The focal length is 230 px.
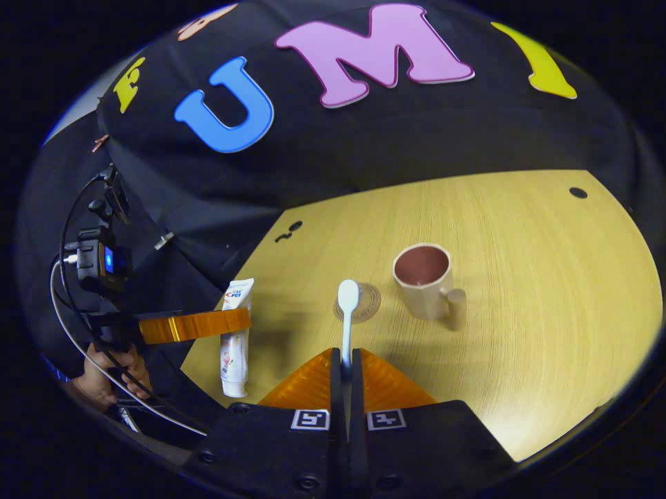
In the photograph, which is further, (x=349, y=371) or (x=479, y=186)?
(x=479, y=186)

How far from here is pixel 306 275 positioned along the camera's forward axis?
53.8 centimetres

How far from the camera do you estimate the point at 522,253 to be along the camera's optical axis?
0.281 meters

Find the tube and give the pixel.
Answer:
[236, 338]

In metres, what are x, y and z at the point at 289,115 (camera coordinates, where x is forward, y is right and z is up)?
(0.457, -0.111, 0.380)

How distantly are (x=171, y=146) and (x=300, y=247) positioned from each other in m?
0.639

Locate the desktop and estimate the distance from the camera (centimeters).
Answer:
(524,291), 23.7 centimeters

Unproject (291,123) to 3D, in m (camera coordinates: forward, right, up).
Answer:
(0.478, -0.108, 0.365)

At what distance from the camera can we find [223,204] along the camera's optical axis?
32.51 inches

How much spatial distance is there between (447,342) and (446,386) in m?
0.071

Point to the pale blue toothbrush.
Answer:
[347,312]

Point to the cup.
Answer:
(424, 280)

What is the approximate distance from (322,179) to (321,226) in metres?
0.169

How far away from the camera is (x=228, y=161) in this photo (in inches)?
24.60

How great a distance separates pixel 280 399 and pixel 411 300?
0.737 feet

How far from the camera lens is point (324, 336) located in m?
0.381

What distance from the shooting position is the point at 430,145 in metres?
0.463

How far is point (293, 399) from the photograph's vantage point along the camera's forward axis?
79mm

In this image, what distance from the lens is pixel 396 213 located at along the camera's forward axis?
0.547m

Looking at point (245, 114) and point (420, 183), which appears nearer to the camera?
point (245, 114)

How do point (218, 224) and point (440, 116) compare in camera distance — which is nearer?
point (440, 116)
